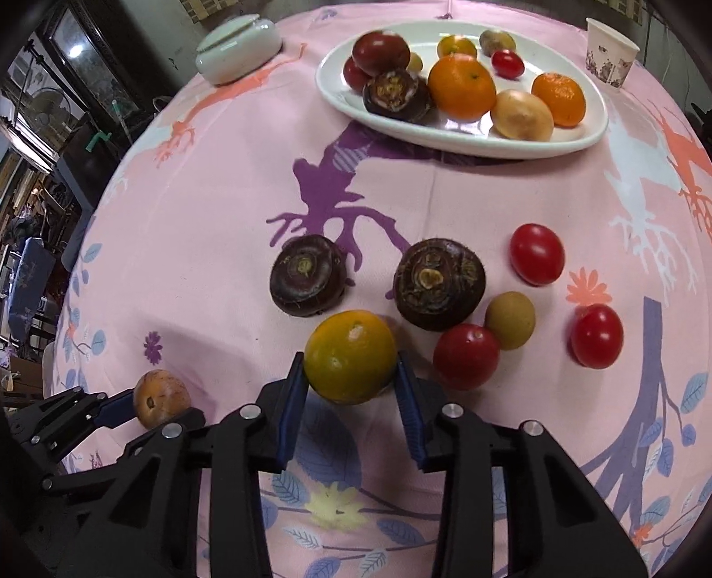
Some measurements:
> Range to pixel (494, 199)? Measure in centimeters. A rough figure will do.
14 cm
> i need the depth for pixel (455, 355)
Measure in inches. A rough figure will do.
4 in
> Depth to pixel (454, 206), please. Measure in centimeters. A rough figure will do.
15 cm
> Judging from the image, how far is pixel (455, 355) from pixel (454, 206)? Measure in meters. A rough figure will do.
0.09 m
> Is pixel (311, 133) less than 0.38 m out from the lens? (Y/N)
Y
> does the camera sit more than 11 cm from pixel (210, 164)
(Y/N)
Y
